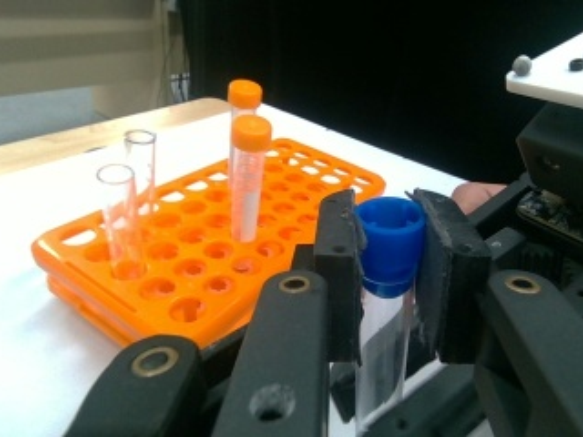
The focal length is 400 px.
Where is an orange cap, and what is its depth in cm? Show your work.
Location: (252, 128)
Edges: (232, 133), (270, 133)
Span in pixels = 270 - 232 = 38 px
Actual span ≈ 1.9 cm
Depth = focal length * actual span / span in pixels = 400 * 1.9 / 38 = 20.0 cm
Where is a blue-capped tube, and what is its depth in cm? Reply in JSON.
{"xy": [390, 215], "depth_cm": 10.6}
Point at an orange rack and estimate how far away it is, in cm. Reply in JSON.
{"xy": [190, 299], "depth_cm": 20.7}
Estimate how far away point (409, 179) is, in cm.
48.0
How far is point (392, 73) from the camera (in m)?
1.125
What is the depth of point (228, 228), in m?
0.261
